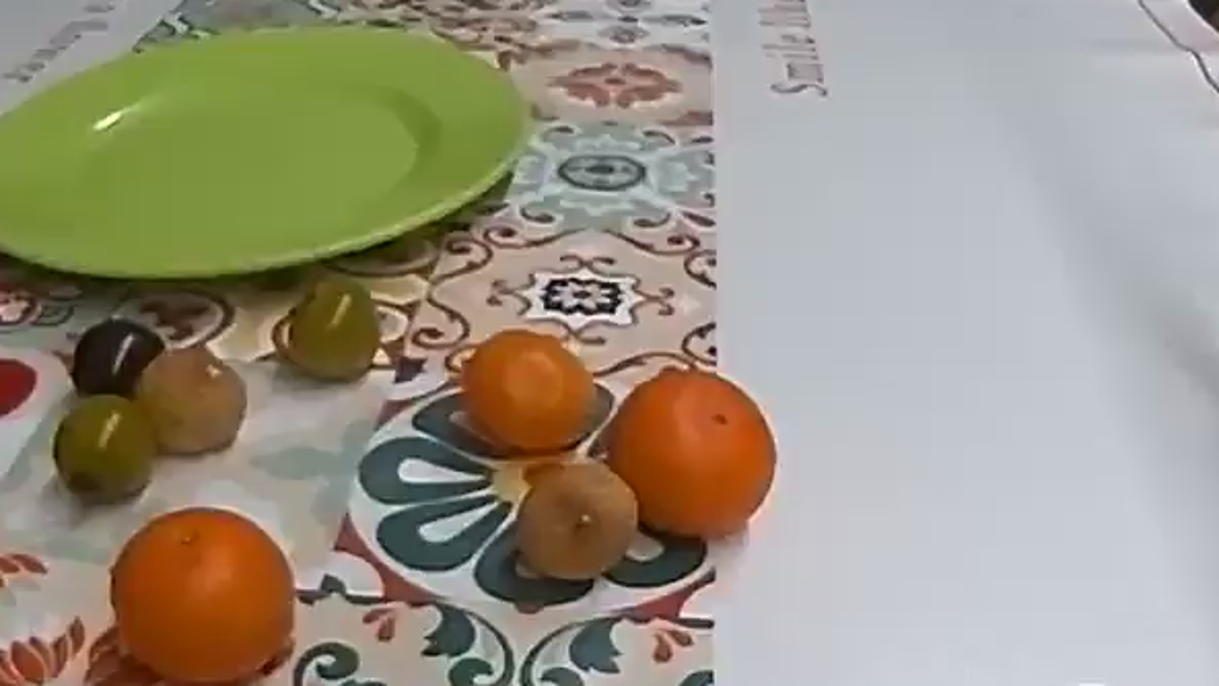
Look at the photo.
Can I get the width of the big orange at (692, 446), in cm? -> 3.5 centimetres
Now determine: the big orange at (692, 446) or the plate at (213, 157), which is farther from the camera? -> The plate
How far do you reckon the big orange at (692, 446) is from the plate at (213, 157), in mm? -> 268 millimetres
